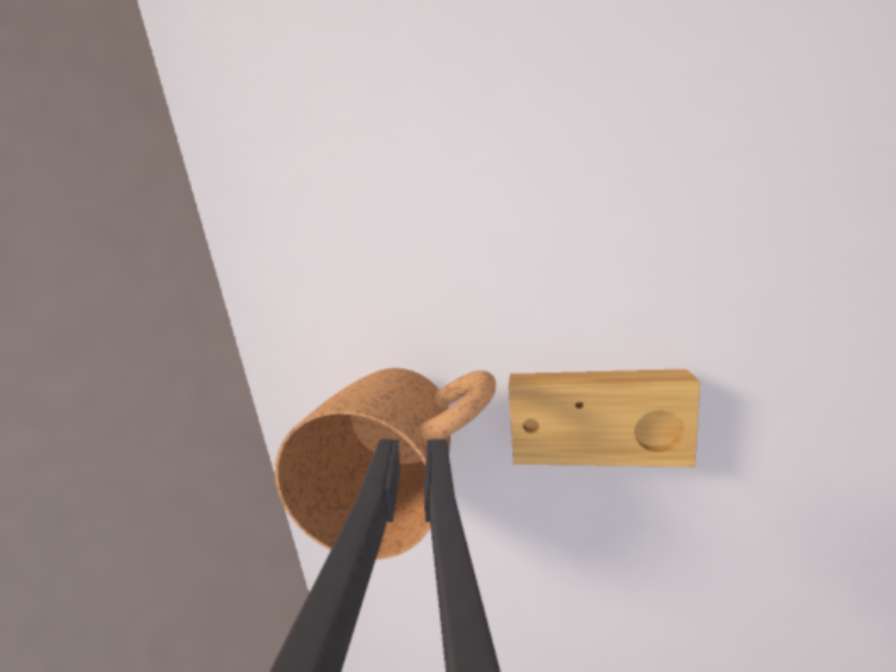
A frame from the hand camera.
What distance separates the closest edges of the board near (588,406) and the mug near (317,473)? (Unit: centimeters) 1.2
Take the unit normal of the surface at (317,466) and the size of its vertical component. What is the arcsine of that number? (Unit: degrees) 4
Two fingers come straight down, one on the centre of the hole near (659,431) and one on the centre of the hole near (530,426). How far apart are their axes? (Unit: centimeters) 6.1
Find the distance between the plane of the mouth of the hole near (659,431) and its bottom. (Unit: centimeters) 0.6
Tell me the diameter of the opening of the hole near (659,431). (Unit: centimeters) 2.3
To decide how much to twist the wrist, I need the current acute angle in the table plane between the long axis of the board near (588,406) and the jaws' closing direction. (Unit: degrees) 5
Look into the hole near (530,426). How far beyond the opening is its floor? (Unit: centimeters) 0.6
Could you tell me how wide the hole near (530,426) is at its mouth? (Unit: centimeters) 0.8
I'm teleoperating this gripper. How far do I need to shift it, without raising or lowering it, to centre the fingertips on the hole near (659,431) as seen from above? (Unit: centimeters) 10.3
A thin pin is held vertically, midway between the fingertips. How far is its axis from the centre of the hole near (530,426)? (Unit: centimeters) 5.1
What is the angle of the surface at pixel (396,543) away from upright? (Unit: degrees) 1
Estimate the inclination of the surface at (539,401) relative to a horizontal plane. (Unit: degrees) 0
